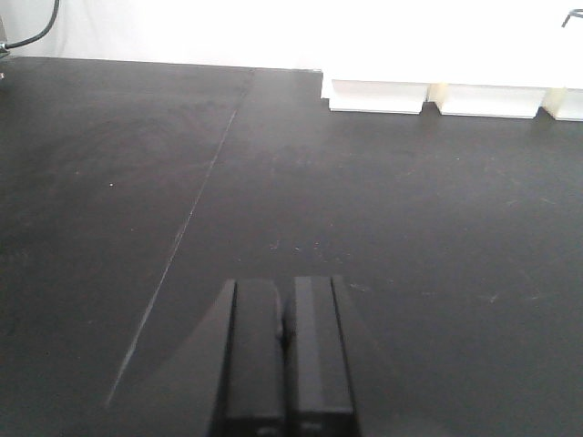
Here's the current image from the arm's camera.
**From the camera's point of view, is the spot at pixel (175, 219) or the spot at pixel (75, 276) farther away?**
spot at pixel (175, 219)

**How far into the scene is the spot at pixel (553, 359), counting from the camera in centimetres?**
29.0

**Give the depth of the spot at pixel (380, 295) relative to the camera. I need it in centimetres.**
33.3

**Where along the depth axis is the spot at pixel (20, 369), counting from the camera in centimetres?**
27.4

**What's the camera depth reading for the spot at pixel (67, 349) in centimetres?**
28.7

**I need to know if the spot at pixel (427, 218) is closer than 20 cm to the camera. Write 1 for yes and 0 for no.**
0

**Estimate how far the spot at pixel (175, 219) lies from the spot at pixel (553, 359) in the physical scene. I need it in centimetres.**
30.7

